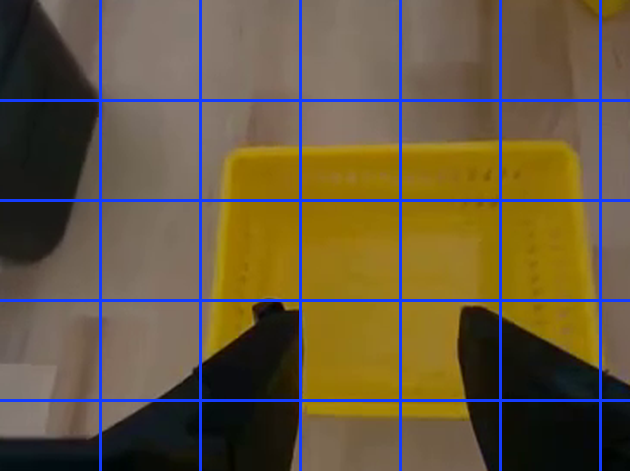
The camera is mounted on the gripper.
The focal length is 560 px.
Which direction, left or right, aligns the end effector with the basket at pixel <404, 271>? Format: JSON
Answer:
{"answer": "right"}
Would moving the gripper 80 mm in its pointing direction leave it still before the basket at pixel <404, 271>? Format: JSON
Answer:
{"answer": true}
